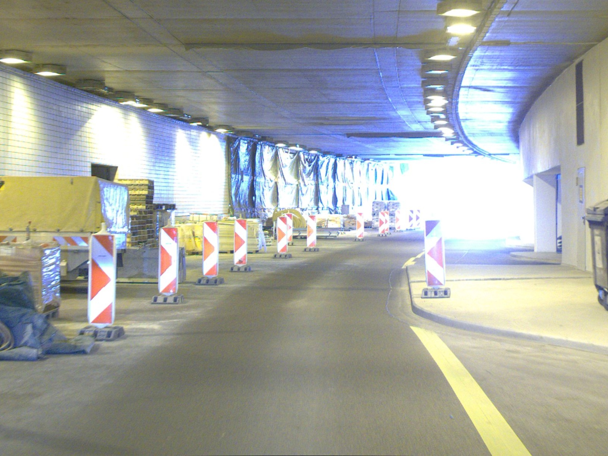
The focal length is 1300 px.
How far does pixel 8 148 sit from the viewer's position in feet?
85.8

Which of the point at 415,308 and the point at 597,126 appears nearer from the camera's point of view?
the point at 415,308

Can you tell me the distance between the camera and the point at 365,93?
3448 cm

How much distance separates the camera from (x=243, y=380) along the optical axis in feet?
37.6

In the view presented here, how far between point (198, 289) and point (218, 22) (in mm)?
4918

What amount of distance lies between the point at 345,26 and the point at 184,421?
13.1 m

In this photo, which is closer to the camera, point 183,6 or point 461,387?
point 461,387

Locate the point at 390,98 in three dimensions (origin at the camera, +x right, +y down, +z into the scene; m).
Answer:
(2.38, -3.56, 36.03)

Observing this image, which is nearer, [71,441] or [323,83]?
[71,441]

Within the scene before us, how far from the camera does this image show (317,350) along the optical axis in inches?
549

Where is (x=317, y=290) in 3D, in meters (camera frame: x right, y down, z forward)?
(0.24, 1.12, 23.25)

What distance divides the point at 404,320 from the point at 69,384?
7272 millimetres

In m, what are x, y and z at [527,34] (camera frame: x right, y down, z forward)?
(3.79, -3.26, 22.13)

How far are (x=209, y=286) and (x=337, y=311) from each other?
5.56 metres

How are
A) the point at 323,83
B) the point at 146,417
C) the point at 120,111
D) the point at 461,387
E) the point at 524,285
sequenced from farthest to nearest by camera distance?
the point at 120,111
the point at 323,83
the point at 524,285
the point at 461,387
the point at 146,417

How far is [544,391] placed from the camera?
10.9 meters

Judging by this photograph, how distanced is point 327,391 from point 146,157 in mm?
28415

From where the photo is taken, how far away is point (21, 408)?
9747mm

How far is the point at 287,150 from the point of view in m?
63.3

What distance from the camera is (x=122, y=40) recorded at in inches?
915

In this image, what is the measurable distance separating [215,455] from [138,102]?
28300 millimetres

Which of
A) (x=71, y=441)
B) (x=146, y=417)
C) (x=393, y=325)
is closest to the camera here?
(x=71, y=441)

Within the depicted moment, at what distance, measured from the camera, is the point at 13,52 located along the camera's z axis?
2487 centimetres
